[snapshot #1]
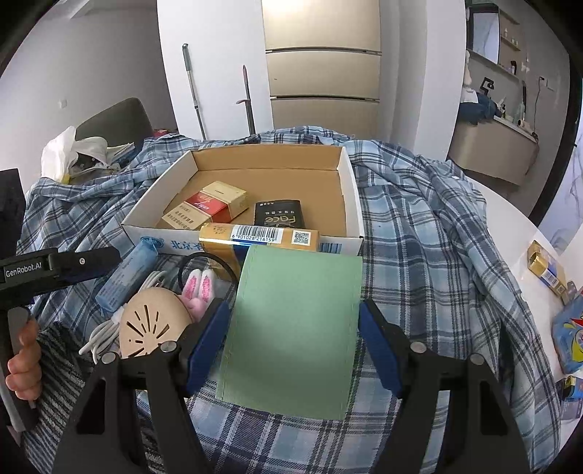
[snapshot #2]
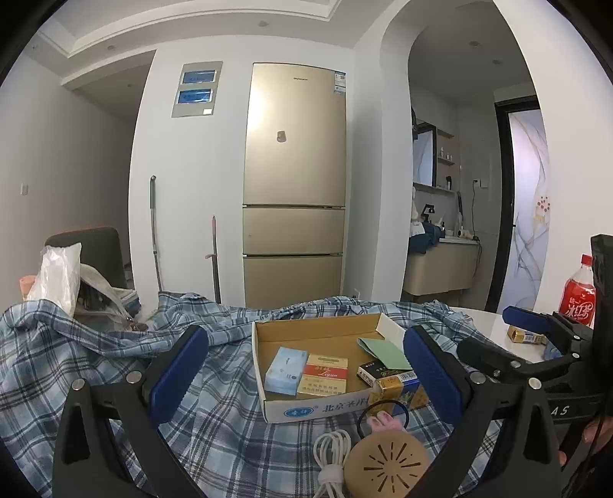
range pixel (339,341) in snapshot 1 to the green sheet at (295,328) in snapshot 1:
24 millimeters
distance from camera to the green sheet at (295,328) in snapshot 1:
109 millimeters
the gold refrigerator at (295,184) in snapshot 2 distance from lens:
1122 millimeters
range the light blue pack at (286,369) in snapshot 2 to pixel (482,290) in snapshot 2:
2190 millimeters
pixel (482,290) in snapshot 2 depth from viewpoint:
1710 millimeters
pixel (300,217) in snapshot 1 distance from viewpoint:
214 millimeters
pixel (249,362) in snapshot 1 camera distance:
100 millimeters
